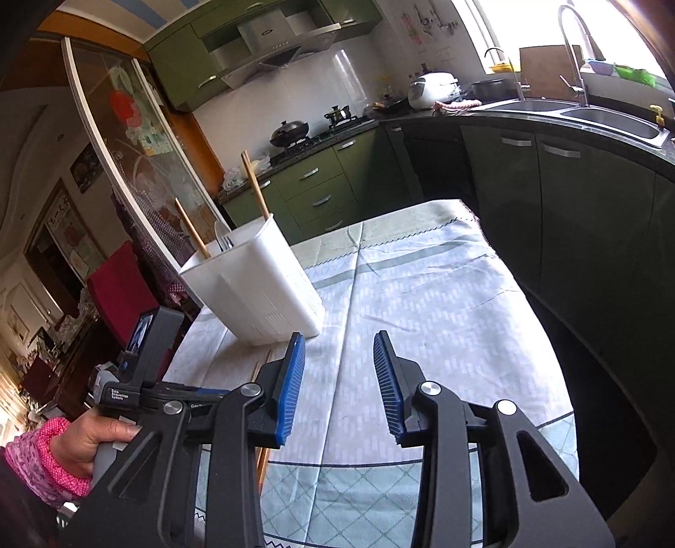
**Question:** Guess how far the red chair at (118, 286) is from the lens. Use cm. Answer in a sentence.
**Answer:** It's about 85.4 cm away.

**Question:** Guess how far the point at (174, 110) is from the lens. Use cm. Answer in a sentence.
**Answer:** It's about 140.4 cm away.

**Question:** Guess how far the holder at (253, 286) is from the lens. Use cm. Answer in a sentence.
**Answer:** It's about 29.0 cm away.

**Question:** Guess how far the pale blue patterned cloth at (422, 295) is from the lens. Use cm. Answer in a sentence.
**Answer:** It's about 31.7 cm away.

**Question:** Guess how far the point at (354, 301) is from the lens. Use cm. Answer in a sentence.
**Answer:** It's about 36.2 cm away.

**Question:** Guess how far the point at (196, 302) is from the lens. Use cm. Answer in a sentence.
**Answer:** It's about 101.2 cm away.

